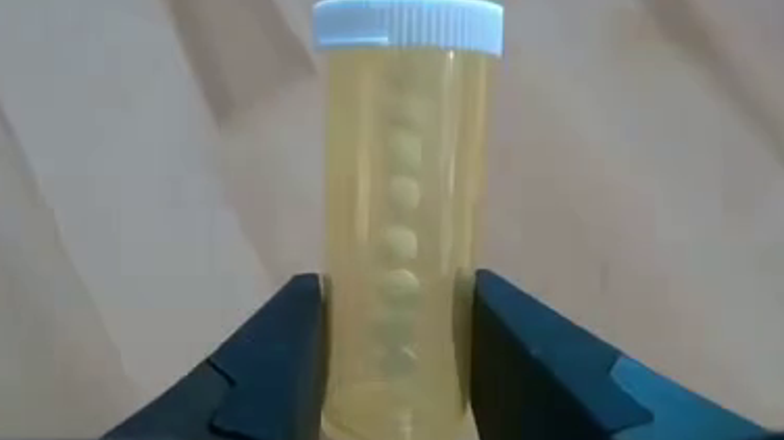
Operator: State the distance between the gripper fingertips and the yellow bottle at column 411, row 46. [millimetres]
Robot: 41 mm
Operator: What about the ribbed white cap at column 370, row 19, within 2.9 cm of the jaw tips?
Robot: No
